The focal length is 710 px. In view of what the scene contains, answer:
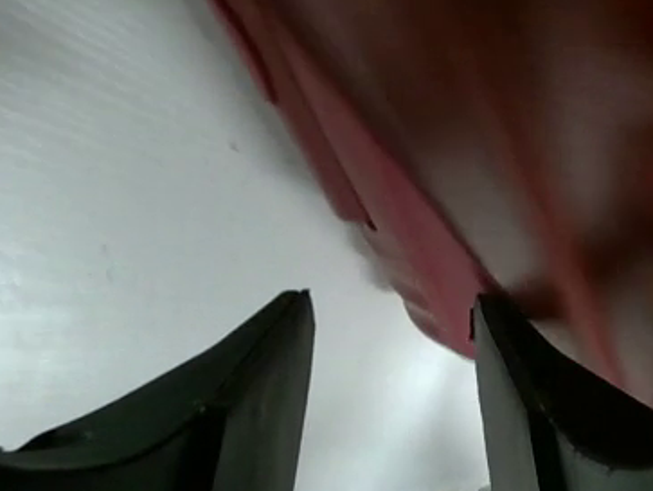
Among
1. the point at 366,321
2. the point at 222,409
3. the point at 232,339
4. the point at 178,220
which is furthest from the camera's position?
the point at 366,321

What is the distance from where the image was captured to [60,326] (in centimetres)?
20.3

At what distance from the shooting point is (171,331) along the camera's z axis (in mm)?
234

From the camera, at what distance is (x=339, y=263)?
0.287m

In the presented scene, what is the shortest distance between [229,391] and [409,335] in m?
0.265

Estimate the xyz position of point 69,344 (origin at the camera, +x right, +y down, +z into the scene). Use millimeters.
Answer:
(-71, 28, 208)

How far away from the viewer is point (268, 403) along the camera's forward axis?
0.351 feet

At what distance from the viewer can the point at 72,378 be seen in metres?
0.213

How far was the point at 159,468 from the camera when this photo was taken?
2.60 inches

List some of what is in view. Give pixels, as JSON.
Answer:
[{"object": "red shell", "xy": [648, 56]}]

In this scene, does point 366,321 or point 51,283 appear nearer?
point 51,283

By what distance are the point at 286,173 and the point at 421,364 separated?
166 mm

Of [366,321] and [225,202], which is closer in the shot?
[225,202]

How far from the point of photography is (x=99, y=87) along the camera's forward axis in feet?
0.609

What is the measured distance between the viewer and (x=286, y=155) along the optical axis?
24.3 centimetres

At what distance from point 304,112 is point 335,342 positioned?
137 mm

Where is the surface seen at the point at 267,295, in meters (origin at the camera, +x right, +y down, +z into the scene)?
(-0.021, 0.018, 0.262)

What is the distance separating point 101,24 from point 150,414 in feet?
0.411
